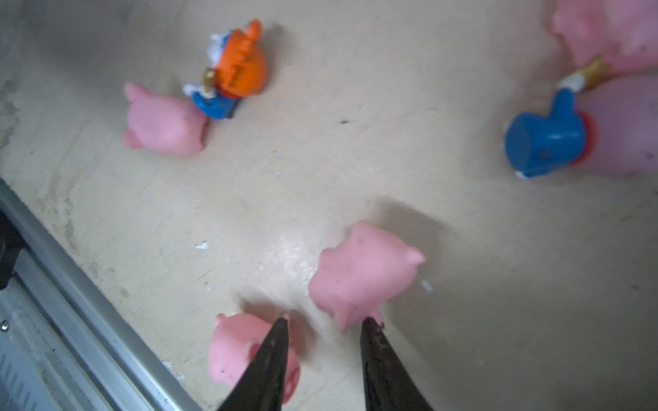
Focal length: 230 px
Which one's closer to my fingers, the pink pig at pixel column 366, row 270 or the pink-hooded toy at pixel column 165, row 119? the pink pig
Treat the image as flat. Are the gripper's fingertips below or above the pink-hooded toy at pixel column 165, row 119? below
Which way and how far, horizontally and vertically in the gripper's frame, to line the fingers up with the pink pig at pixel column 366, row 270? right by 17 mm, up by 27 mm
